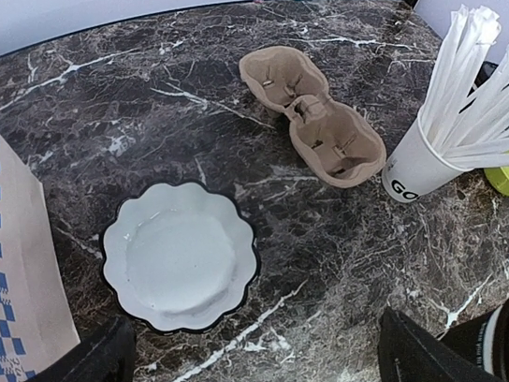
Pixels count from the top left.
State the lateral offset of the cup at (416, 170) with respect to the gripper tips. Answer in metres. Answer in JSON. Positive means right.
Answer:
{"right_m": 0.177}
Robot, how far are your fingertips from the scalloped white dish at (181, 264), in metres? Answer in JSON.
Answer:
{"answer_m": 0.214}
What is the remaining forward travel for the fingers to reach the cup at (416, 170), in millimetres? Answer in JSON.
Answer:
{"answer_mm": 224}
